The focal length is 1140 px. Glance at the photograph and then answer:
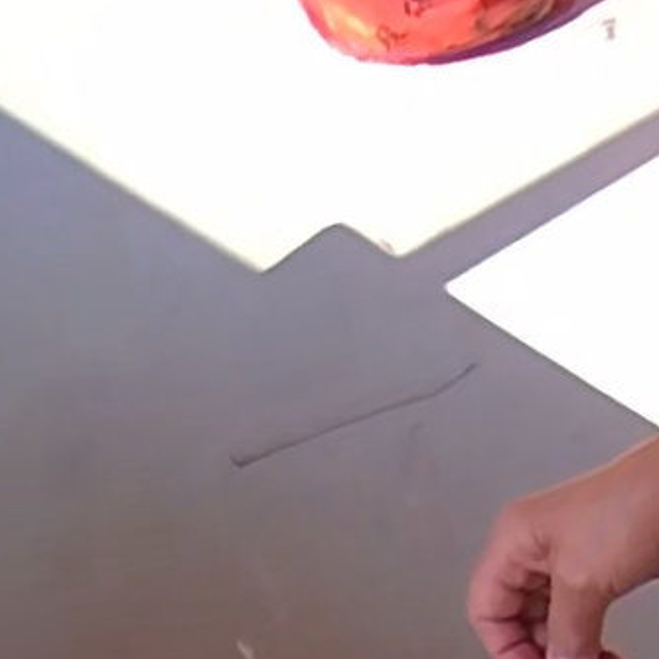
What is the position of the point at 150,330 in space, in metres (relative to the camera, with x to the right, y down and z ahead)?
(-0.217, 0.002, 1.413)

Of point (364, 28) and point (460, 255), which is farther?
point (364, 28)

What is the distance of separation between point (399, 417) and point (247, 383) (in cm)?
22.3

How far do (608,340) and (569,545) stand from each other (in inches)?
37.16

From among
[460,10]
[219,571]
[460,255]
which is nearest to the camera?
[219,571]

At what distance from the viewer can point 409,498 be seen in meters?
1.146

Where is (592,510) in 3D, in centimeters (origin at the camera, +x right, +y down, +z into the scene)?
(10.9, 7.5, 46.2)

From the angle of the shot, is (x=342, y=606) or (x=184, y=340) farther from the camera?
(x=184, y=340)

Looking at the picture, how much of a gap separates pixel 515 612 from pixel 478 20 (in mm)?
1084

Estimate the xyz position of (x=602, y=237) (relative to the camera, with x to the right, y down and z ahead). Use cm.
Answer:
(33.3, -11.2, 137.1)

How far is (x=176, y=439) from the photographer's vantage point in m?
1.350

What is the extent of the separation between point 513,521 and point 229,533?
64.7cm

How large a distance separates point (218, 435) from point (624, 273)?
20.98 inches

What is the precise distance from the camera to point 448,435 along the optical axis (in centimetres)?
118.0

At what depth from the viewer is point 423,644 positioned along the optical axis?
1.113 metres

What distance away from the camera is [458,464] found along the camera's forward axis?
46.27 inches

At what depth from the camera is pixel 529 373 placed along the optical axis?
48.27 inches

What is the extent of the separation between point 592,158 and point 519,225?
0.128 m

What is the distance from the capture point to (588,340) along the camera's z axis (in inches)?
53.77

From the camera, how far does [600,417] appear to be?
1210 mm

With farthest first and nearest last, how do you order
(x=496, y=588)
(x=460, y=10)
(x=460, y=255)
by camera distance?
(x=460, y=10) > (x=460, y=255) > (x=496, y=588)

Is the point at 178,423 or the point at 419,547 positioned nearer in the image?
the point at 419,547

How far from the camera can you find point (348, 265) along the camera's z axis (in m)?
1.251
